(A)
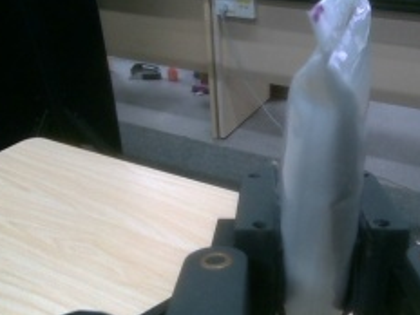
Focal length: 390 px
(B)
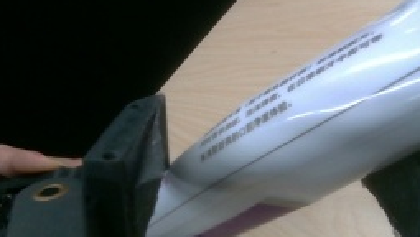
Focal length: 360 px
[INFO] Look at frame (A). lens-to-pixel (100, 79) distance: 1.54 m
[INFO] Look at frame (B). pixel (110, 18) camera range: 1.11 m
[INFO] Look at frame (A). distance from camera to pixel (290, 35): 1.52 m
